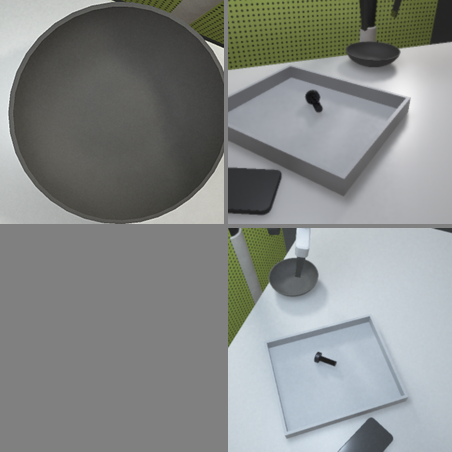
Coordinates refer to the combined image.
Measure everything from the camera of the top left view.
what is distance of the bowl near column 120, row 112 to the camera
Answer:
231 mm
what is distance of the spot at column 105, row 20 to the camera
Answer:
203 mm
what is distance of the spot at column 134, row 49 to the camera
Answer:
222 mm
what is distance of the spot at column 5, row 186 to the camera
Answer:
236 mm
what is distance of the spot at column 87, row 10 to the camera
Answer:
190 mm
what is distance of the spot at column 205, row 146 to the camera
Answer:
216 mm
